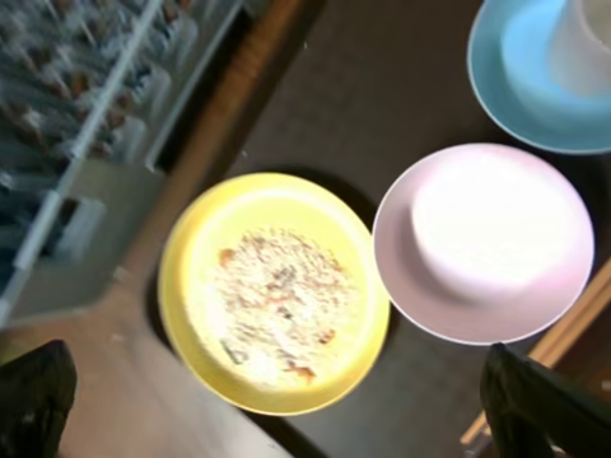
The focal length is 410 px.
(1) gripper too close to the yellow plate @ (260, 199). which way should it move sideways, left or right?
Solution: right
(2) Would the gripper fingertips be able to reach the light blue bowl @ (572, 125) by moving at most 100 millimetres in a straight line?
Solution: no
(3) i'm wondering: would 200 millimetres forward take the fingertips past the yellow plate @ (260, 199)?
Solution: no
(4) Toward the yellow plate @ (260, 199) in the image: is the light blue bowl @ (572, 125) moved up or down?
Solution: down
